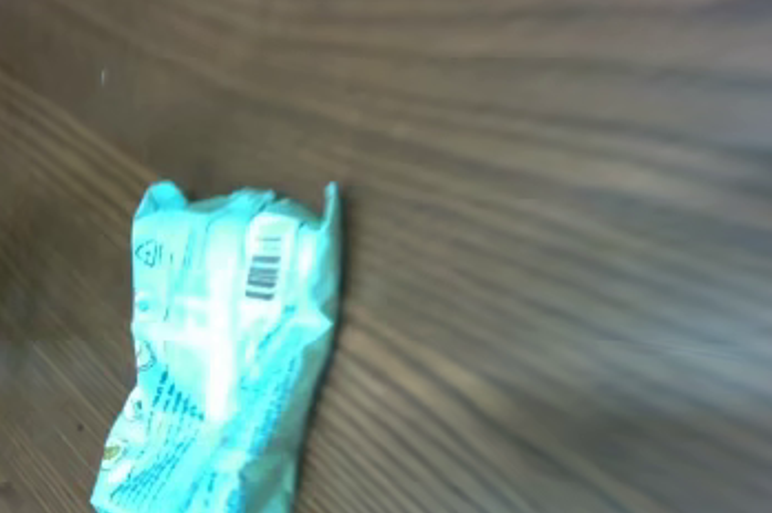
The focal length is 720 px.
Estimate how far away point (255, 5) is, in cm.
24.7
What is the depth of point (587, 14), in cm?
18.3
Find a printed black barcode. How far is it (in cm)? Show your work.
Position in the image: (264, 266)
Endpoints: (259, 300), (268, 234)
Size in the image = sqrt((268 - 259)^2 + (300 - 234)^2) = 67 px
True size: about 1.9 cm
Distance = focal length * true size / size in the image = 720 * 1.9 / 67 = 20.4 cm
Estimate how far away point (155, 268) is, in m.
0.235
